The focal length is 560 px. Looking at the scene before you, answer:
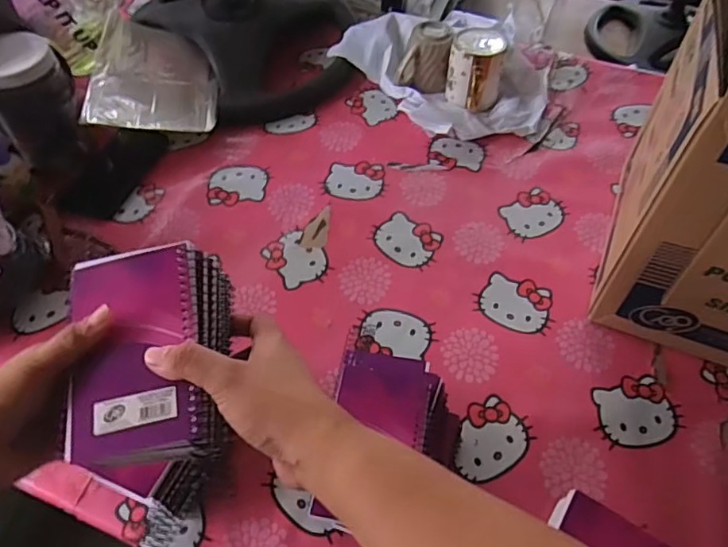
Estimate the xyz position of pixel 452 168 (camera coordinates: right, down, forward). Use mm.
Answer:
(122, -145, 770)

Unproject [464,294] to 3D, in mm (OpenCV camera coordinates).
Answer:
(118, 25, 656)

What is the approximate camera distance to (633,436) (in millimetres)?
551

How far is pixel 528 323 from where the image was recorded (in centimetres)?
63.2

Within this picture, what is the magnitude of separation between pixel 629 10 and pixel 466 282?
4.320ft

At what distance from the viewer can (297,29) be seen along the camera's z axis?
0.909 meters

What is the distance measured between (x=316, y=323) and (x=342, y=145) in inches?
11.56

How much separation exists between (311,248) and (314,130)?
8.66 inches

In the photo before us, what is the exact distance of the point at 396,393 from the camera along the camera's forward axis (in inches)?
19.64

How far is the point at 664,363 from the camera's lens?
0.597 metres

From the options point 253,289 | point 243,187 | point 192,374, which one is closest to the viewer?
point 192,374

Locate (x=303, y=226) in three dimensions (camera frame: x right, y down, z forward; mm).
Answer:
(-77, -61, 716)

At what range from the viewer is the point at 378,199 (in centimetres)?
73.9

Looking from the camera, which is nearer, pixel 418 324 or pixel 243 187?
pixel 418 324

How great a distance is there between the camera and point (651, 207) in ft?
1.620

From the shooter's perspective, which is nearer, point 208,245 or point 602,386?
point 602,386

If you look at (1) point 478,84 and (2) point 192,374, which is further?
(1) point 478,84

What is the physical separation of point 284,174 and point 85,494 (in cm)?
44.9

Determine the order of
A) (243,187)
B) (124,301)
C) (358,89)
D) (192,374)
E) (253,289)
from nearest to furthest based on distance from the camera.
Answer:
(192,374) < (124,301) < (253,289) < (243,187) < (358,89)

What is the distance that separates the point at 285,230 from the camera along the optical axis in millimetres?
711

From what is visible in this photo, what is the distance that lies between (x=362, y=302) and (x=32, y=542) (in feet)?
3.094

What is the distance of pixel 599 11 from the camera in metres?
1.552

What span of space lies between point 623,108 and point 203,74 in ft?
2.128
